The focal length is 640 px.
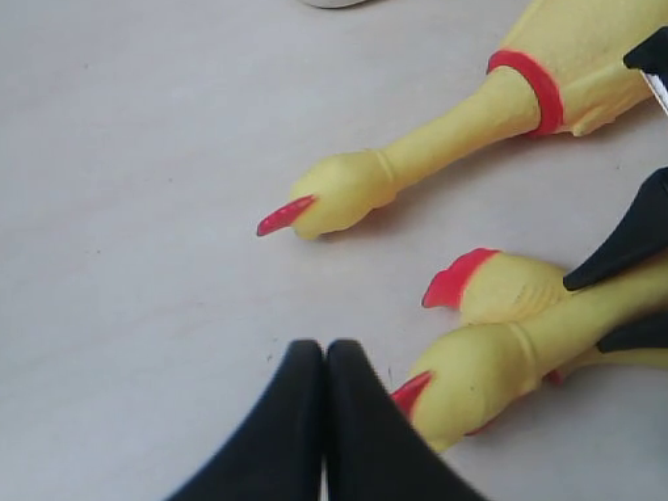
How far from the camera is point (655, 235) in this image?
0.843 feet

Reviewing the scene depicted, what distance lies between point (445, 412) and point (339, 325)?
97mm

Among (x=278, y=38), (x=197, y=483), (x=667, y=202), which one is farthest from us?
(x=278, y=38)

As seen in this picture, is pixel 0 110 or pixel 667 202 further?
pixel 0 110

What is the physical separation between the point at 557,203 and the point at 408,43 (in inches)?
5.79

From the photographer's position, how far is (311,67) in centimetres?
42.4

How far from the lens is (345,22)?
0.437m

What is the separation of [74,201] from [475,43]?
27.5 cm

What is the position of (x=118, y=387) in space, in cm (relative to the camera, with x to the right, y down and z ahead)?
(-11.4, 7.3, 34.8)

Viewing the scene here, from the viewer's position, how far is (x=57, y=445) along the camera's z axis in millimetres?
339

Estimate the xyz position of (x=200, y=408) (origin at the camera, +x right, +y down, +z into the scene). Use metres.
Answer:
(-0.069, 0.081, 0.337)

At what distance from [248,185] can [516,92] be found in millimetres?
163

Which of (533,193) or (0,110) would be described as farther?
(0,110)

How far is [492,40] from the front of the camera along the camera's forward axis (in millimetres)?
413

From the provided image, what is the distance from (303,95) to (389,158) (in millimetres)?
110

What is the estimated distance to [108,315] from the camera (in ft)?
1.202

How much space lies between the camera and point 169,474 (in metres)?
0.325

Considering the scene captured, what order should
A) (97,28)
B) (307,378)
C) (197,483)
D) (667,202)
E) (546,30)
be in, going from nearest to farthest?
(197,483), (307,378), (667,202), (546,30), (97,28)

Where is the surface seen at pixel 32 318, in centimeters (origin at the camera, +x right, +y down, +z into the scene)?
(-17.3, 3.8, 37.2)

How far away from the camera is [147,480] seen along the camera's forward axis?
0.325 metres

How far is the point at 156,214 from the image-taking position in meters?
0.391

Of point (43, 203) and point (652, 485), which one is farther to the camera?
point (43, 203)

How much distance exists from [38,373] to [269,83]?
22.4cm
